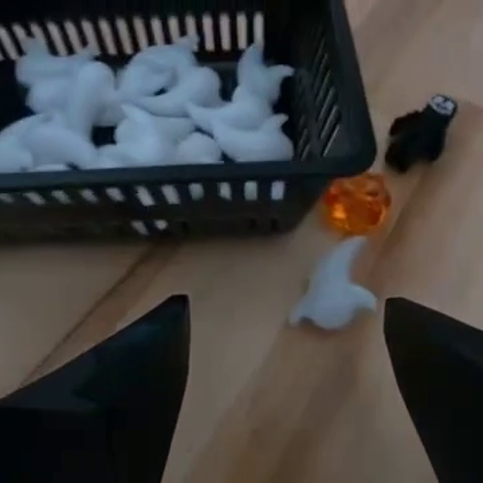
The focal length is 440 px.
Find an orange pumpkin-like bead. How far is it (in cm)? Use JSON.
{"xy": [353, 205], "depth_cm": 14.9}
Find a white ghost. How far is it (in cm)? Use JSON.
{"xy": [336, 291], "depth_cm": 13.5}
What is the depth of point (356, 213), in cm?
14.9
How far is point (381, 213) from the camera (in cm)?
14.9
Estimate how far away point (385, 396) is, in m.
0.126
